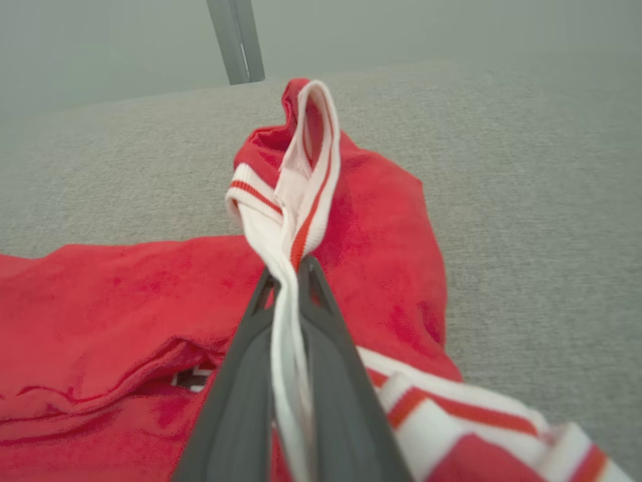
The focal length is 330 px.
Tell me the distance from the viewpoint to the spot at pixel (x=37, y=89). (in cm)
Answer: 57.4 centimeters
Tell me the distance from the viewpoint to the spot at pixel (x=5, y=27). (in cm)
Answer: 49.0 centimeters
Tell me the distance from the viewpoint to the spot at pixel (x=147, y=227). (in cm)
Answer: 19.0 centimeters
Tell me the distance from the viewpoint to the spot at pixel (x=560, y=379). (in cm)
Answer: 12.8 centimeters
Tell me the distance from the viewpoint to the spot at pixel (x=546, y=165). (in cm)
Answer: 20.3 centimeters
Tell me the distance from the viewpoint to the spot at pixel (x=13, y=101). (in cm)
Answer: 58.7 centimeters
